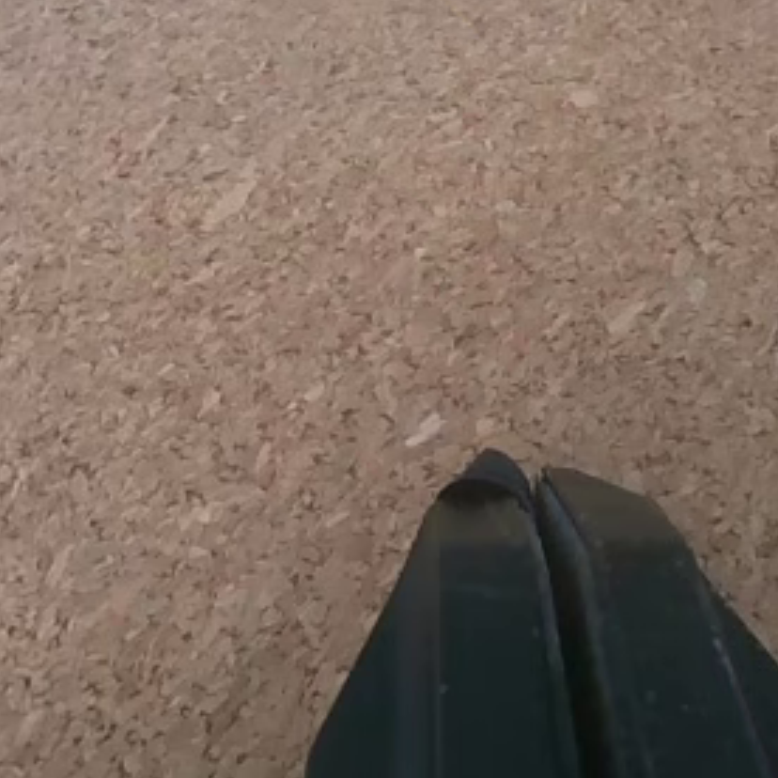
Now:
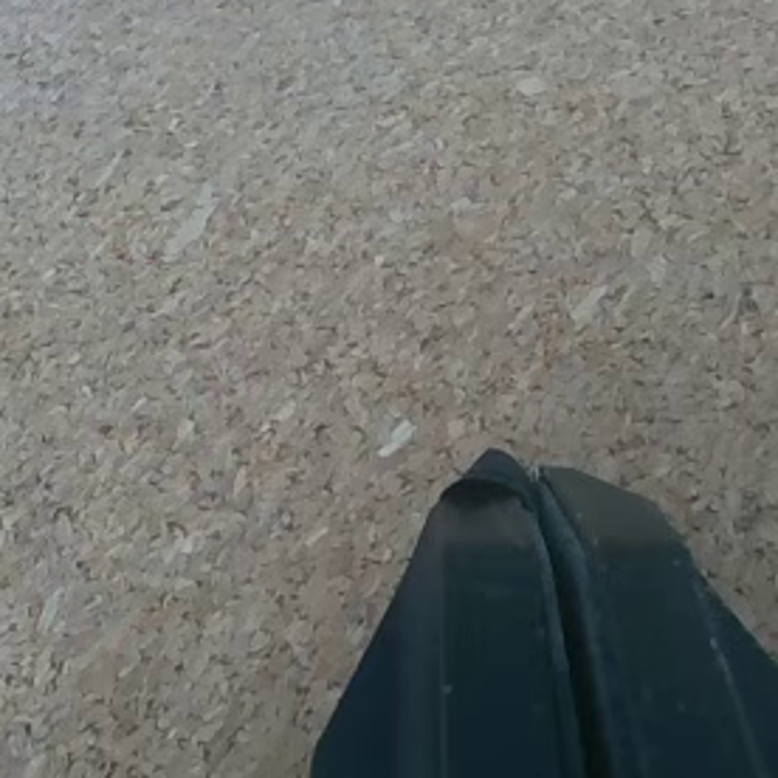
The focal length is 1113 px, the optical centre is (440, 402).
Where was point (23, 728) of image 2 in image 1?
[23, 681]
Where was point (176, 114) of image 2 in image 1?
[225, 86]
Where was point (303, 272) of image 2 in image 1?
[342, 255]
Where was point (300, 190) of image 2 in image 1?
[344, 175]
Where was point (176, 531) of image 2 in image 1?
[194, 499]
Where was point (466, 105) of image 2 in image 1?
[518, 110]
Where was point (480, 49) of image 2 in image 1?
[535, 57]
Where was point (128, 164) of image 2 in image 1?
[172, 131]
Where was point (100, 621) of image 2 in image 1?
[109, 582]
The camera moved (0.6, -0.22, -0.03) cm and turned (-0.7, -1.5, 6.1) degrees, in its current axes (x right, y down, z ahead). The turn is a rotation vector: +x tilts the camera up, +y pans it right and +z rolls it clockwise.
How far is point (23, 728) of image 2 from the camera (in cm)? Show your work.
Match in image 1: (23, 681)
Lens distortion: small
Corrected for the turn = (23, 681) rotated by (0.7, 1.5, -6.1) degrees = (88, 705)
Parallax in x = 88 - 23 = 65 px
Pixels from centre = 88 - 440 = -352 px
Depth = (focal length · move right - pixels from centre · move ahead) / parallax = (1113 · 0.6 - (-352) · (-0.03)) / 65 = (667.8 - 10.56) / 65 = 657.24 / 65 = 10.1 cm
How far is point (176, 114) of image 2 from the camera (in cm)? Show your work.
Match in image 1: (225, 86)
Lens distortion: small
Corrected for the turn = (225, 86) rotated by (0.7, 1.5, -6.1) degrees = (221, 96)
Parallax in x = 221 - 176 = 45 px
Pixels from centre = 221 - 440 = -219 px
Depth = (focal length · move right - pixels from centre · move ahead) / parallax = (1113 · 0.6 - (-219) · (-0.03)) / 45 = (667.8 - 6.57) / 45 = 661.23 / 45 = 14.7 cm
